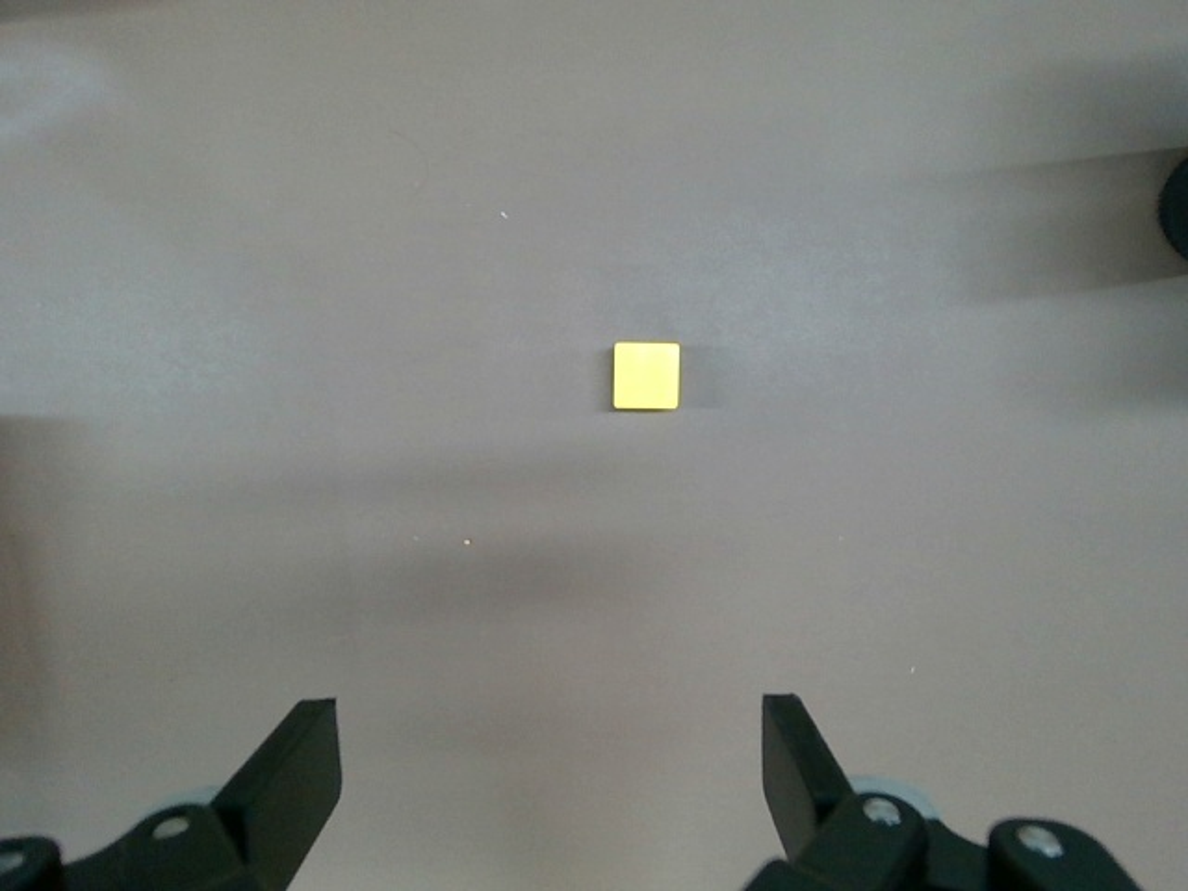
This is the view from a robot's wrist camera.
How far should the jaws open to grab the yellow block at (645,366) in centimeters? 4.8 cm.
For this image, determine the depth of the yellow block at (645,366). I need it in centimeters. 54.4 cm.
